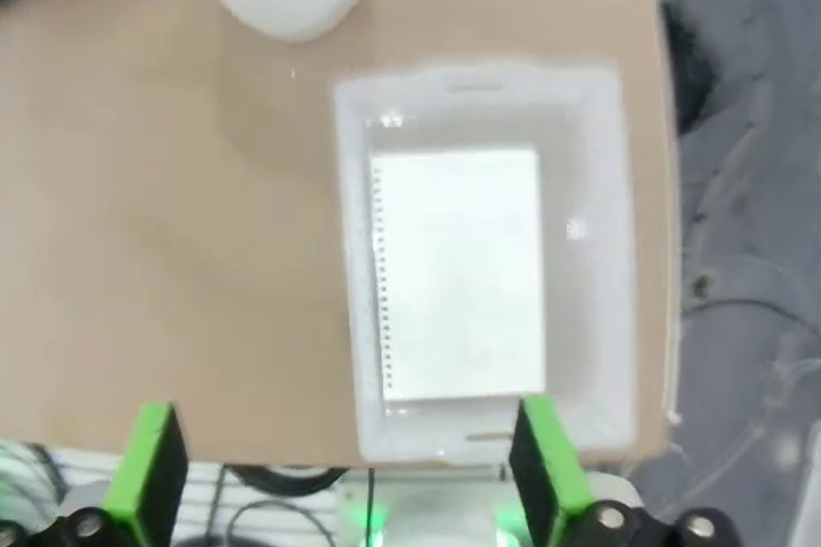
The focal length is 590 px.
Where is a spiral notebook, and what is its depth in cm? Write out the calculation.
Pixel: (457, 214)
Endpoints: (453, 152), (463, 396)
Apparent size = sqrt((463 - 453)^2 + (396 - 152)^2) = 244 px
True size: about 21.0 cm
Distance from the camera = focal length * true size / apparent size = 590 * 21.0 / 244 = 50.8 cm
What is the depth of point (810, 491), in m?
1.352
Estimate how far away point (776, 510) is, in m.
1.368
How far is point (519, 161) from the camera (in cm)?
48.5
